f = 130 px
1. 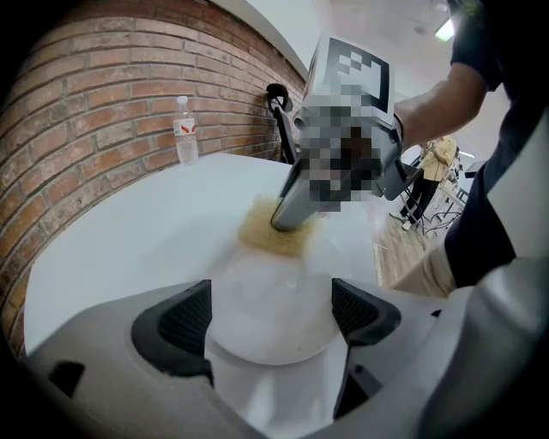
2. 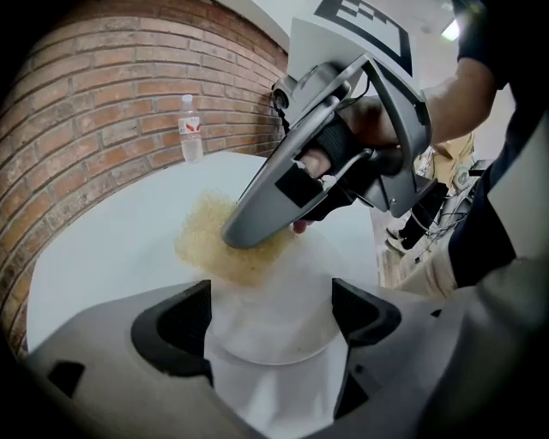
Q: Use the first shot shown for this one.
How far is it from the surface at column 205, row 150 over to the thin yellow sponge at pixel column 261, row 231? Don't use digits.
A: Twenty-one inches.
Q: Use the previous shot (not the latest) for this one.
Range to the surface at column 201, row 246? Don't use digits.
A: Six inches.
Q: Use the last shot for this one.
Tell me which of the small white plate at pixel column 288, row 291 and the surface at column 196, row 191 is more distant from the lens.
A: The surface at column 196, row 191.
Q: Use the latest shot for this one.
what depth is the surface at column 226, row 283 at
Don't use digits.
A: Four inches.
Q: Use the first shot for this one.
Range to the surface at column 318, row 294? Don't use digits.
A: Four inches.
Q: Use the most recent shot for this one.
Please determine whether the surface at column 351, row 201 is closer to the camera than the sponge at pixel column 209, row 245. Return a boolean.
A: False
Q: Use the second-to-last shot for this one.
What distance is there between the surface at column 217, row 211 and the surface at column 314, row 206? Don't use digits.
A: Six inches.
